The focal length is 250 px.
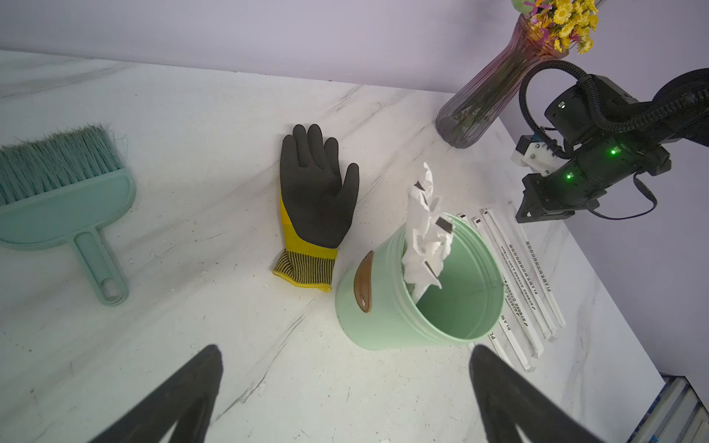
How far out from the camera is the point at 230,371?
0.824 feet

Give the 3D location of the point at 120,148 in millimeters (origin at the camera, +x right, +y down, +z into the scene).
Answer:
(-275, -80, 300)

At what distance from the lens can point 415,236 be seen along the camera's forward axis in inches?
6.15

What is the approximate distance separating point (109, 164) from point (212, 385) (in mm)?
314

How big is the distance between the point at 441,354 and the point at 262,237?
282 millimetres

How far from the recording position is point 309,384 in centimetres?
27.1

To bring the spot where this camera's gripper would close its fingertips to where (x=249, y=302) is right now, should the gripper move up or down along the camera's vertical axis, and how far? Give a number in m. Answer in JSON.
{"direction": "down", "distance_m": 0.039}

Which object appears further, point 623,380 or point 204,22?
point 623,380

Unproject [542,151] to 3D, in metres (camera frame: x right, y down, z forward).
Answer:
(0.328, -0.106, 0.420)

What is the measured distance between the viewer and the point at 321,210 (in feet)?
1.133

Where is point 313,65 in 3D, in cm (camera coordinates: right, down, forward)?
(-6.7, -27.6, 48.1)

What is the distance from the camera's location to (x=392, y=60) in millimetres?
527

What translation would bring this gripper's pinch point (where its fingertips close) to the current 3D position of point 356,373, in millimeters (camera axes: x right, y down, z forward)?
(9, 120, 197)

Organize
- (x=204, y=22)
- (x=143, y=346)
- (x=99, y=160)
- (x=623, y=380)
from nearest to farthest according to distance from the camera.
(x=143, y=346)
(x=99, y=160)
(x=204, y=22)
(x=623, y=380)

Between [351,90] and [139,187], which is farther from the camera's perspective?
[351,90]

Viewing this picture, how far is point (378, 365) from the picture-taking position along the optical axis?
304 mm

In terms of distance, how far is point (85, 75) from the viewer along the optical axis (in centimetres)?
32.0

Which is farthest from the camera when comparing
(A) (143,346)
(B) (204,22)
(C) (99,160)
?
(B) (204,22)

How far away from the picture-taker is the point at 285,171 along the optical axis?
0.348 m

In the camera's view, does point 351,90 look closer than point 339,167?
No

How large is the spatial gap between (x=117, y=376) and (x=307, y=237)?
0.696ft

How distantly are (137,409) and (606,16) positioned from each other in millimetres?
878

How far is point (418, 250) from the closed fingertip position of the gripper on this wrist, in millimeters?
80

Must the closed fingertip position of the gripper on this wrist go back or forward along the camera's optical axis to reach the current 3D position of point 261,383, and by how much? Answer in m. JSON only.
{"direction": "forward", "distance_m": 0.161}

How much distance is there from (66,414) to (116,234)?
14.8 cm

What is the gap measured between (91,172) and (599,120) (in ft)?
1.952

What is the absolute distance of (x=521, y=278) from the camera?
456 mm
